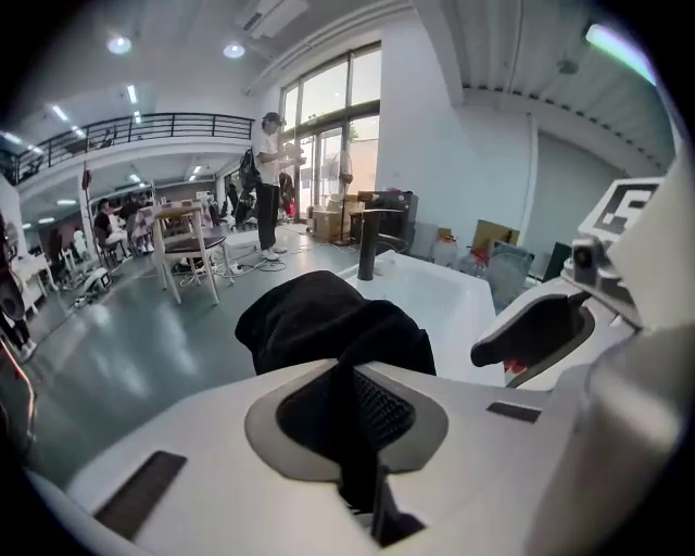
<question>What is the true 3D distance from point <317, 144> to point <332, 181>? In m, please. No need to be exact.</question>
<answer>1.14 metres</answer>
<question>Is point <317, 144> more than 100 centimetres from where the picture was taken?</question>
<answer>Yes</answer>
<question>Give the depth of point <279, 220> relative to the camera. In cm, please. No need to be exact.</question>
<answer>429 centimetres</answer>
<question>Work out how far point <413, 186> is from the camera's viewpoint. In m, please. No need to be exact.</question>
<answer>2.29 metres</answer>
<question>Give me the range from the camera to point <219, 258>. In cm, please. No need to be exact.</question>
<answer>174 centimetres</answer>
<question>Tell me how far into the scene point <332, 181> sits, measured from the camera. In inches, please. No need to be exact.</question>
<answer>133 inches</answer>
